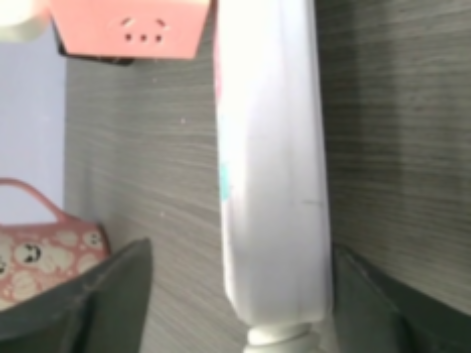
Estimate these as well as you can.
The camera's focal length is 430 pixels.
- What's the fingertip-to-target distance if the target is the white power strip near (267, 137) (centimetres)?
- Around 4.2 centimeters to the white power strip near (267, 137).
